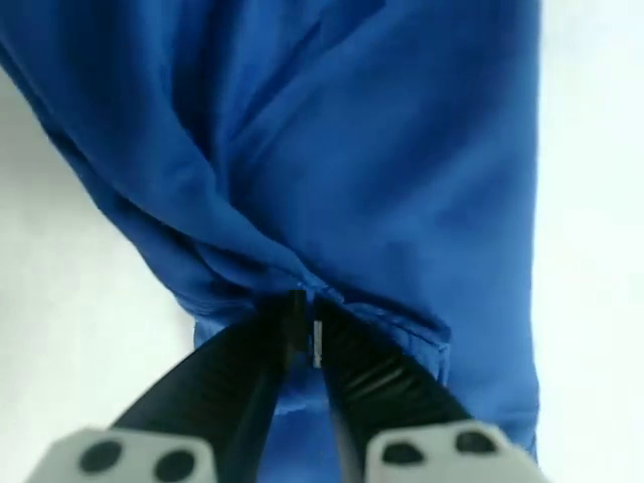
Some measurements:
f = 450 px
Given pixel <577, 417> and pixel <113, 253>, the farther one from the lens is pixel <577, 417>.
Comparing pixel <101, 236> and pixel <413, 395>, the smaller distance from the camera belongs to pixel <413, 395>.
Pixel <413, 395> and the blue shirt @ <382, 150> are 6cm apart.
Relative to the camera, the blue shirt @ <382, 150> sits at a depth of 12cm.
Pixel <65, 124> has a depth from the camera of 11cm.
